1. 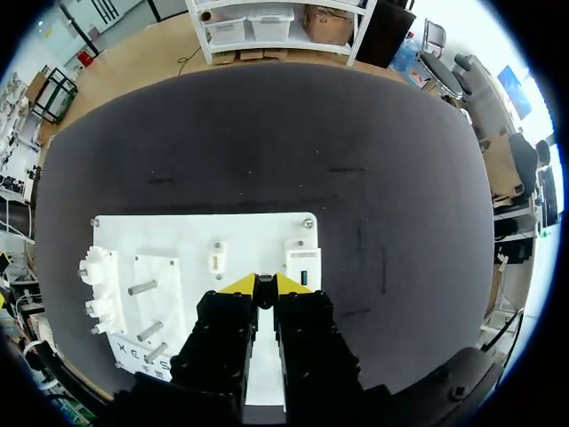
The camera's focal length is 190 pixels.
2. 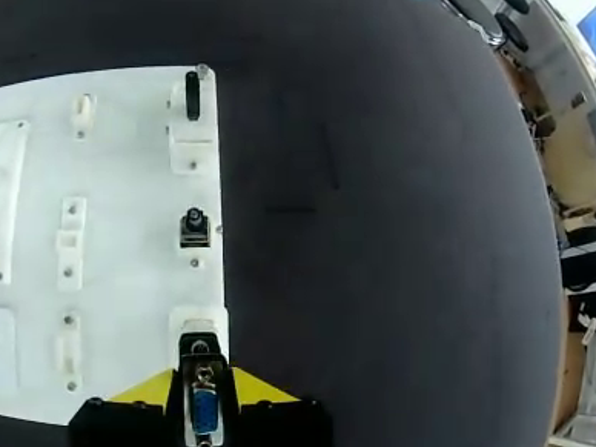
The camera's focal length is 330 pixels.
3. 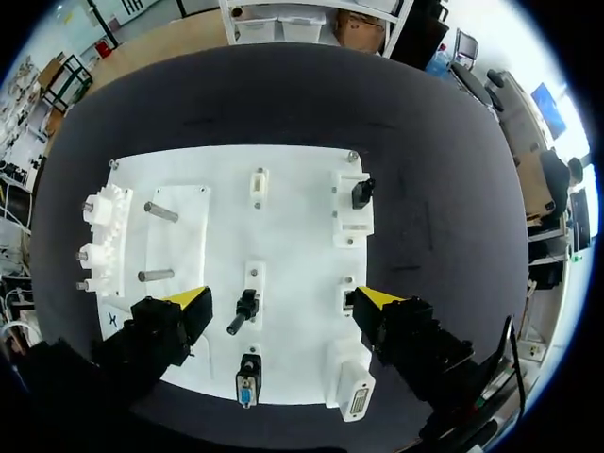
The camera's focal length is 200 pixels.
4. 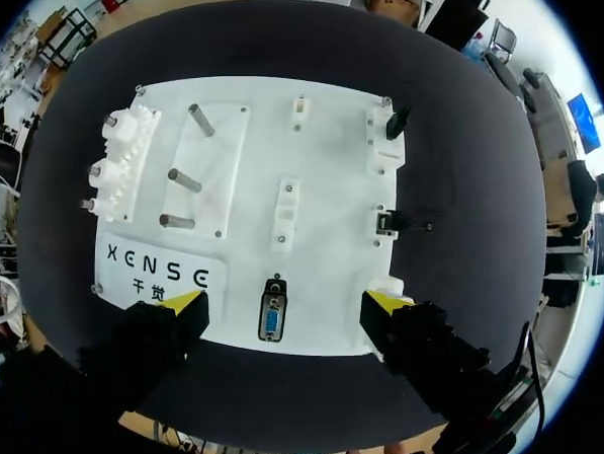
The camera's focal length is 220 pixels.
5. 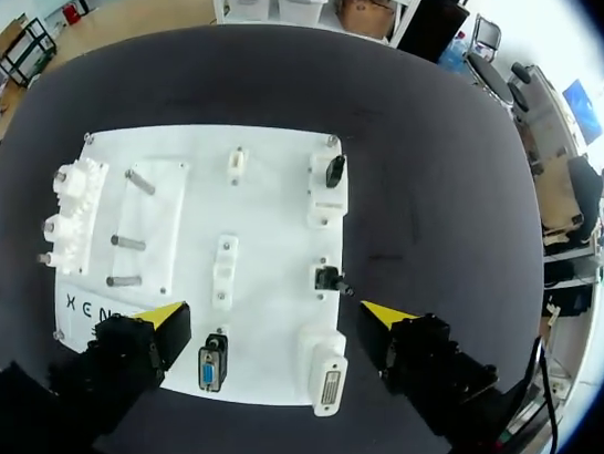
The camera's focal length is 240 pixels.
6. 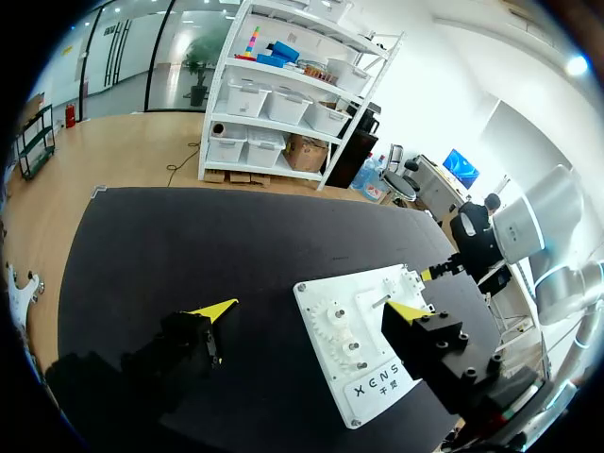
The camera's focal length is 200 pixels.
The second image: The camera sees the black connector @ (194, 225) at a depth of 16.6 cm.
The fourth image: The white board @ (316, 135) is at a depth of 17.4 cm.
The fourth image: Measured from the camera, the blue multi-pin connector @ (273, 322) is 11.8 cm away.
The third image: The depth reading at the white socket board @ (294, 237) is 16.3 cm.
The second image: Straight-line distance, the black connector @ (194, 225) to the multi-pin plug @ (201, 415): 10.5 cm.
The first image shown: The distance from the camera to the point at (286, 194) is 19.0 cm.
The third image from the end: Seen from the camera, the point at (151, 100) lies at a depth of 16.5 cm.
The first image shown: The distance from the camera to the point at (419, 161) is 19.9 cm.
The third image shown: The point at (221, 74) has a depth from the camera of 20.8 cm.
